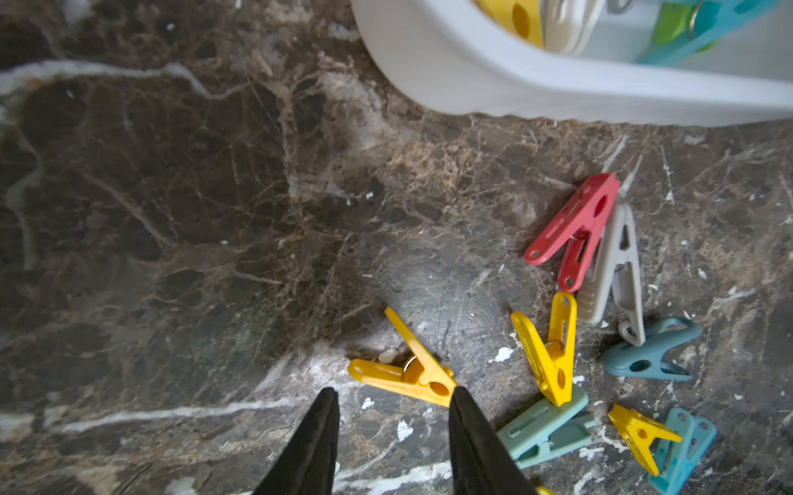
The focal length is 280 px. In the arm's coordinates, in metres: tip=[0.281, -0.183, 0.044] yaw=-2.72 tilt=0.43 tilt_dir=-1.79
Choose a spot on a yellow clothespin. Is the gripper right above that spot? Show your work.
Yellow clothespin: pixel (422, 380)
Going straight down, the gripper lands at: (375, 359)
Offset right in the image ≈ 0.019 m
Offset up in the image ≈ -0.009 m
Image right, in the arm's axes = (cos(yaw), sin(yaw)) = (cos(-2.72), sin(-2.72)) = (-0.912, -0.409)
Image up, in the arm's axes = (-sin(yaw), cos(yaw)) = (0.409, -0.912)
Move = offset right · image right + offset up · image up = 0.019 · (-0.912, -0.409) + (-0.009) · (0.409, -0.912) = (-0.021, 0.000) m
Goal = tip + move = (0.281, -0.183) + (-0.021, 0.000) = (0.260, -0.183) m
Length of the move = √((-0.021)² + 0.000²) = 0.021 m
Lined up (within 0.02 m)? 0.021 ≥ 0.02, so no
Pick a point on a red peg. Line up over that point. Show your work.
Red peg: pixel (576, 224)
Going straight down, the gripper lands at: (375, 359)
Offset right in the image ≈ 0.095 m
Offset up in the image ≈ 0.055 m
Image right, in the arm's axes = (cos(yaw), sin(yaw)) = (cos(-2.72), sin(-2.72)) = (-0.912, -0.409)
Image up, in the arm's axes = (-sin(yaw), cos(yaw)) = (0.409, -0.912)
Move = offset right · image right + offset up · image up = 0.095 · (-0.912, -0.409) + 0.055 · (0.409, -0.912) = (-0.064, -0.089) m
Goal = tip + move = (0.281, -0.183) + (-0.064, -0.089) = (0.217, -0.272) m
Length of the move = √((-0.064)² + (-0.089)²) = 0.110 m
Lined up already (within 0.02 m)? 0.110 ≥ 0.02, so no
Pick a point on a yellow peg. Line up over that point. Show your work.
Yellow peg: pixel (549, 356)
Going straight down, the gripper lands at: (375, 359)
Offset right in the image ≈ 0.087 m
Offset up in the image ≈ -0.007 m
Image right, in the arm's axes = (cos(yaw), sin(yaw)) = (cos(-2.72), sin(-2.72)) = (-0.912, -0.409)
Image up, in the arm's axes = (-sin(yaw), cos(yaw)) = (0.409, -0.912)
Move = offset right · image right + offset up · image up = 0.087 · (-0.912, -0.409) + (-0.007) · (0.409, -0.912) = (-0.082, -0.029) m
Goal = tip + move = (0.281, -0.183) + (-0.082, -0.029) = (0.199, -0.212) m
Length of the move = √((-0.082)² + (-0.029)²) = 0.087 m
Lined up already (within 0.02 m)? 0.087 ≥ 0.02, so no
